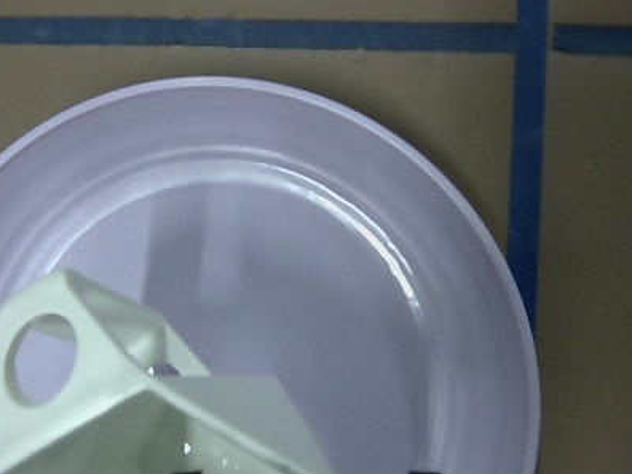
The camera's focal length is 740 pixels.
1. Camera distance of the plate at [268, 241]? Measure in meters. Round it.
0.24 meters.
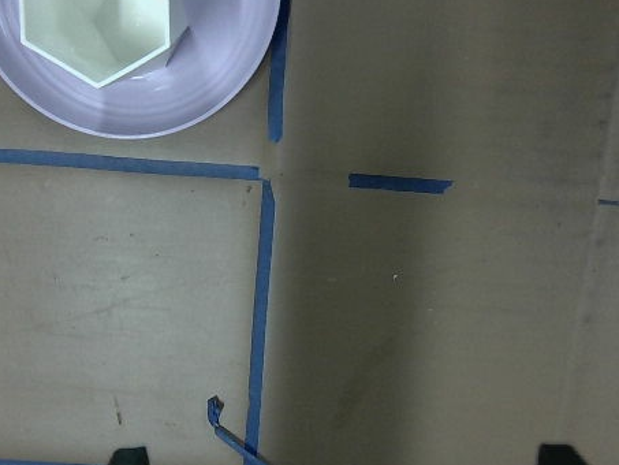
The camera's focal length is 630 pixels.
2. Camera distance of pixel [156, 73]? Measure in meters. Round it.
0.42 meters.
